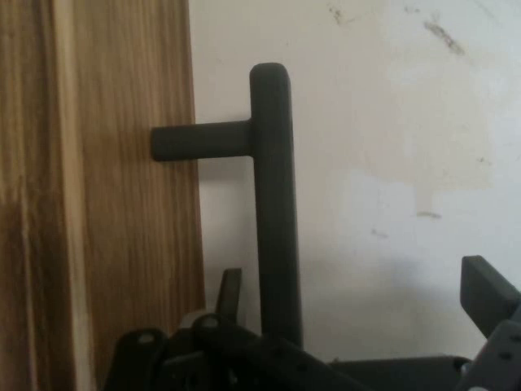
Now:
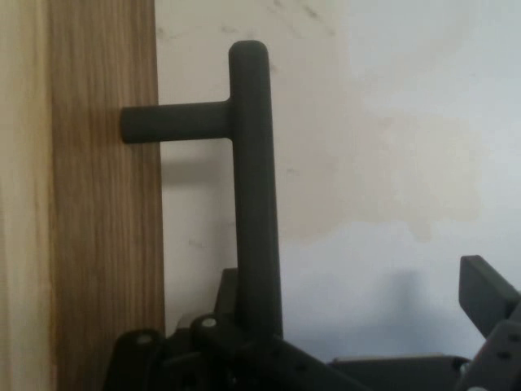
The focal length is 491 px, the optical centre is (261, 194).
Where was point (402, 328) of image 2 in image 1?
out of view
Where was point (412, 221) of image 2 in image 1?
out of view
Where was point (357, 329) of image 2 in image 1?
out of view
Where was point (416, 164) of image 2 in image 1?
out of view
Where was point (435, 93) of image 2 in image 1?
out of view
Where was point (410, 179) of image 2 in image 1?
out of view
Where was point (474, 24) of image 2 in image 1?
out of view
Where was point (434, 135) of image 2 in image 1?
out of view
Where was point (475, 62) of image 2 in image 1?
out of view
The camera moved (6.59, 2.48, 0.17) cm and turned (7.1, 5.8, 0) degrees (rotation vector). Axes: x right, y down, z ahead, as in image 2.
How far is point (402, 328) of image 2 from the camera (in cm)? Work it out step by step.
Match in image 1: out of view, so can't triangulate
Estimated depth ≈ 23.3 cm
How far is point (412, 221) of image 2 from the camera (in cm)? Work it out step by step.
Match in image 1: out of view, so can't triangulate
Estimated depth ≈ 23.6 cm
